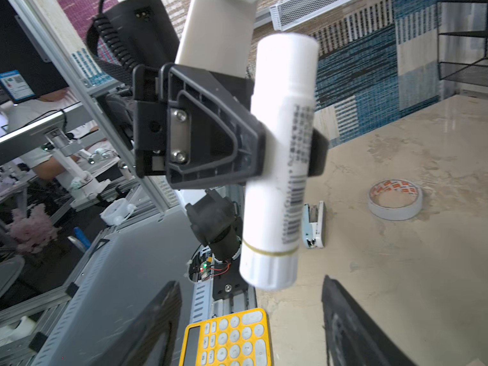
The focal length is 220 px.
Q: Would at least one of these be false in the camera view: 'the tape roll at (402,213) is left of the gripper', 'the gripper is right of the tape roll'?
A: yes
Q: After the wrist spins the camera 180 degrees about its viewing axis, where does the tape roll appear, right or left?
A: left
